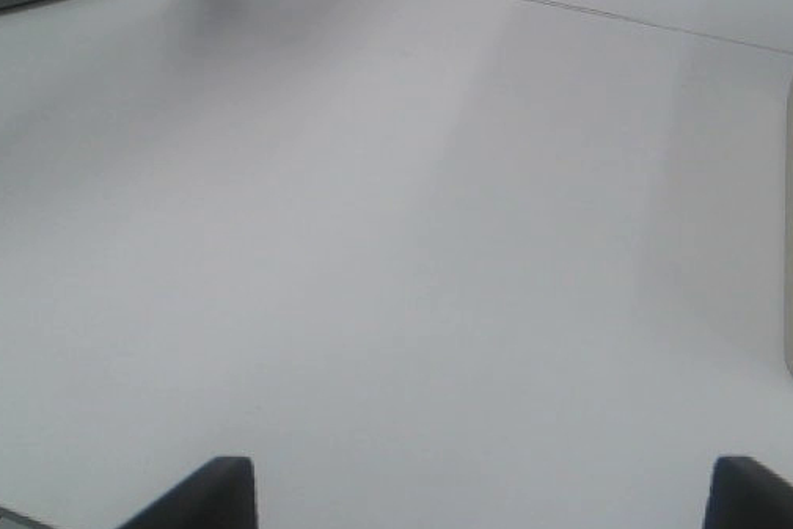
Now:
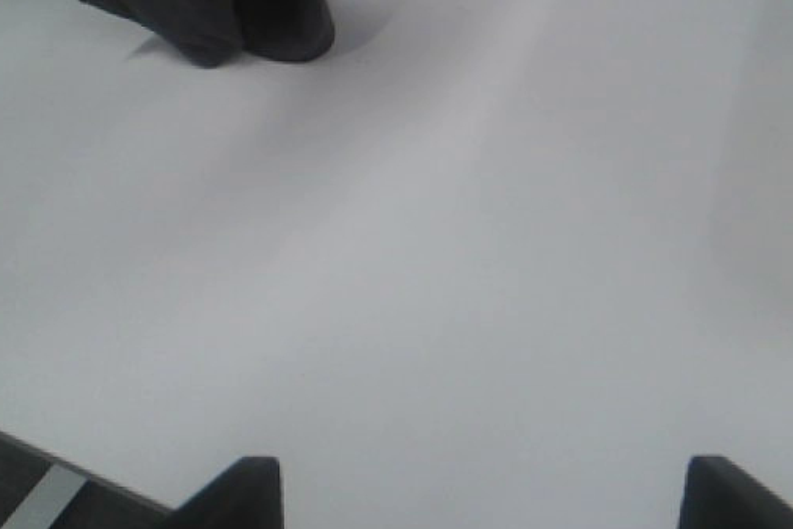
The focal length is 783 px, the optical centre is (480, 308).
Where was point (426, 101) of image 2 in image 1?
[369, 136]
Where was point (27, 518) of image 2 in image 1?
out of view
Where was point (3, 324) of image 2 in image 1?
out of view
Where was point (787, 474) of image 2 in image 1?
hidden
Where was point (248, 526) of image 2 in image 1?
on the gripper
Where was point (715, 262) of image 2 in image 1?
[649, 286]
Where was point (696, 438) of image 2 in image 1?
[634, 453]
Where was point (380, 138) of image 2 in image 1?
[325, 172]
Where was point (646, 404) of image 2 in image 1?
[585, 421]
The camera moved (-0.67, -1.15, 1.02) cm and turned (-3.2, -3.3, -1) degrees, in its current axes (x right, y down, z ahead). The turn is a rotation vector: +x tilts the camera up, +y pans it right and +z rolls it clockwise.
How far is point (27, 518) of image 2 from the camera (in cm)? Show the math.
In image 1: out of view, so can't triangulate
Depth by eye ≈ 38.2 cm
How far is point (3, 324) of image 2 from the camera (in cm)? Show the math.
In image 1: out of view, so can't triangulate
Depth by eye ≈ 43.1 cm
